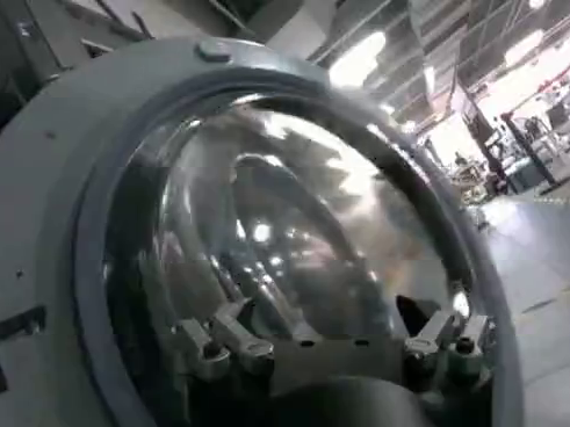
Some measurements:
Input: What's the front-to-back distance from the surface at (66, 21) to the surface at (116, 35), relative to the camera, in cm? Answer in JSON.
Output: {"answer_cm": 7.8}
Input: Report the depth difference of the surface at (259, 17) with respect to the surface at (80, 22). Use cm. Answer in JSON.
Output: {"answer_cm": 430.7}
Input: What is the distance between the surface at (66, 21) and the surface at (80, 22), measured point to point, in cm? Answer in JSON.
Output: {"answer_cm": 3.1}
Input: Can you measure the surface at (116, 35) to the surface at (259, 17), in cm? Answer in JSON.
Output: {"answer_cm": 478.5}
